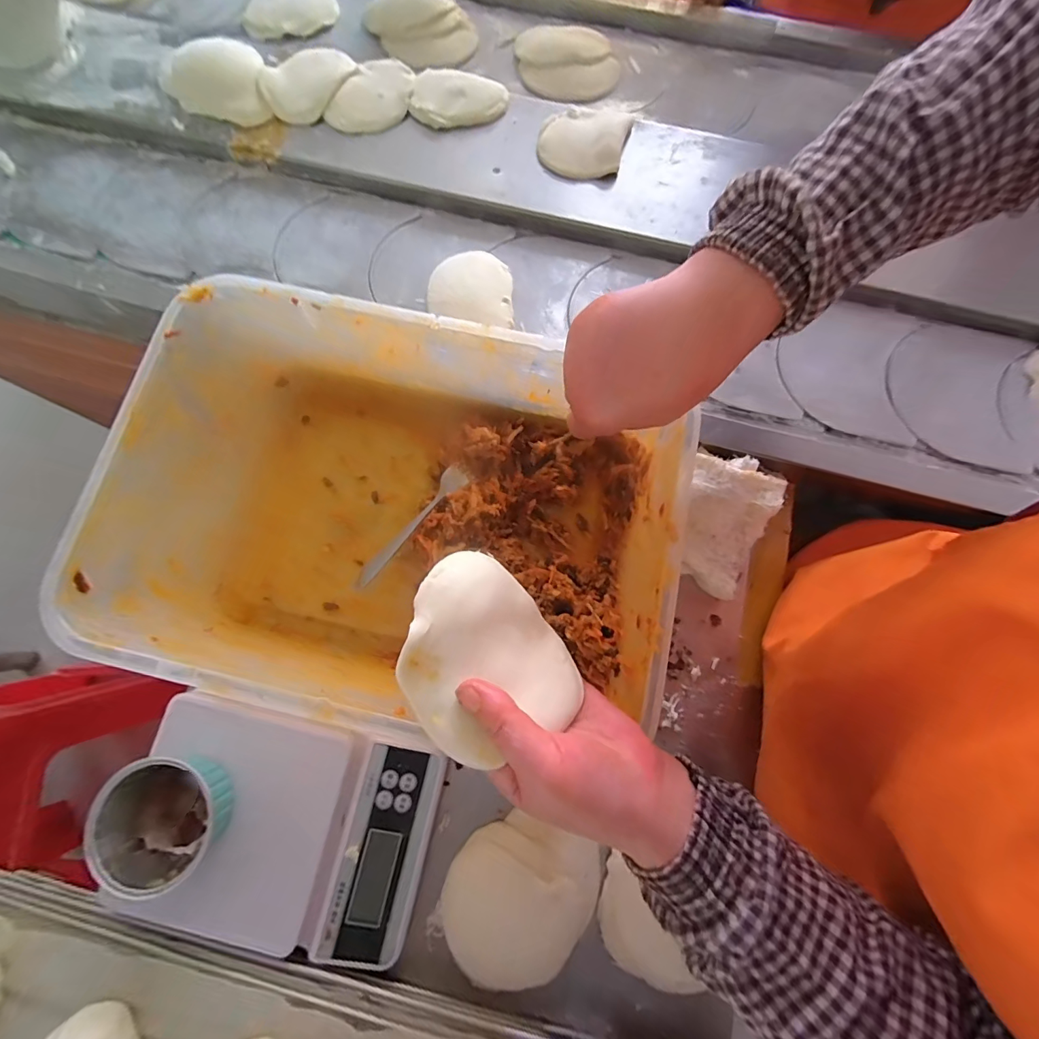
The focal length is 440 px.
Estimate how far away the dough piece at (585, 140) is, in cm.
43.6
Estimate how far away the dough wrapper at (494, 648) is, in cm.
22.9
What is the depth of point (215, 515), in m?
0.279
